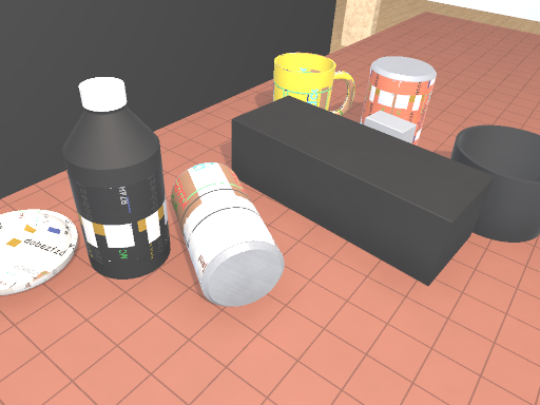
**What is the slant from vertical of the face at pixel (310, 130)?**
Approx. 90°

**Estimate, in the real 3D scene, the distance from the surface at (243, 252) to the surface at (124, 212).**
Approx. 9.5 centimeters

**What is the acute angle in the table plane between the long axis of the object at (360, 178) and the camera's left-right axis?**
Approx. 42°

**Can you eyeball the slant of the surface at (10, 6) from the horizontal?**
Approx. 90°

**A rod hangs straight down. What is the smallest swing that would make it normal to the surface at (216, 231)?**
Approx. 27°

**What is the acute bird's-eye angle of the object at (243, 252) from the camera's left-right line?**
Approx. 69°

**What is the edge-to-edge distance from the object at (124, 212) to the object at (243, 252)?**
Approx. 0.8 centimeters

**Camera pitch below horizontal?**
Approx. 36°

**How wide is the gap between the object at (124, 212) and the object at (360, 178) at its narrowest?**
Approx. 11.6 centimeters

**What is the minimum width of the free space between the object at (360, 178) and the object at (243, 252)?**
Approx. 4.3 centimeters

